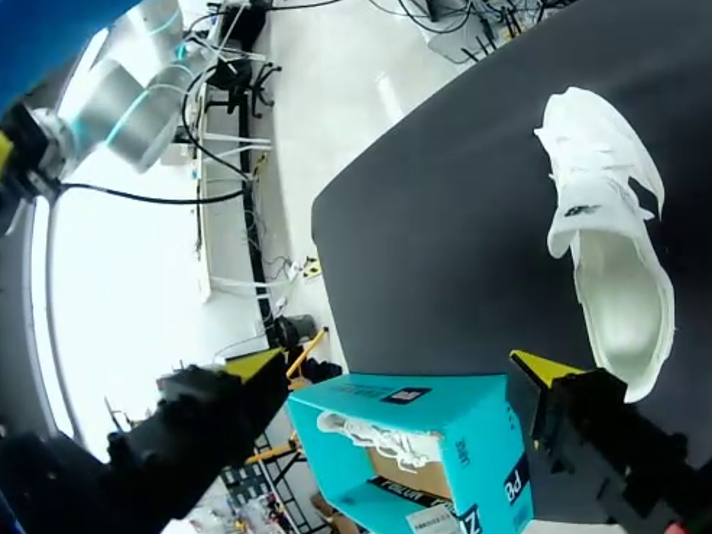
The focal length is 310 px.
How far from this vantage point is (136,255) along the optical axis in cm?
239.4

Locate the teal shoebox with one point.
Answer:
[416,475]

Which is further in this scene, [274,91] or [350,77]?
[274,91]

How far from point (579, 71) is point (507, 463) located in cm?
48.7

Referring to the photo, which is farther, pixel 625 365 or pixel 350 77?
pixel 350 77

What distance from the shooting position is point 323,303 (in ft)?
7.362

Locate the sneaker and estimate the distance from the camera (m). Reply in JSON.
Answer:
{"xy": [611, 258], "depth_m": 0.185}

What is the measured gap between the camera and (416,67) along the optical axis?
128.9cm

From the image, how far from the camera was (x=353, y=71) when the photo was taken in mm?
1684

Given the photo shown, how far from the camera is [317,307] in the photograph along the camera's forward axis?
7.629ft

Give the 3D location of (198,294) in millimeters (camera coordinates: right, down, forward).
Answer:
(-1549, 284, 2707)

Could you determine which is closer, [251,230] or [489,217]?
[489,217]

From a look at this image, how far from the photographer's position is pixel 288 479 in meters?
2.588

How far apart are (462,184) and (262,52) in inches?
153.24

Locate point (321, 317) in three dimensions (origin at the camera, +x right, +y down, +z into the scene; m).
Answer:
(-0.262, 0.385, 2.294)

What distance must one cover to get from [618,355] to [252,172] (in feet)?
11.707

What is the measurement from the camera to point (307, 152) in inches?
87.27

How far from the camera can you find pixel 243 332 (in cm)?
288.2

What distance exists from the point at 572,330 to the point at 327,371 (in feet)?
7.117
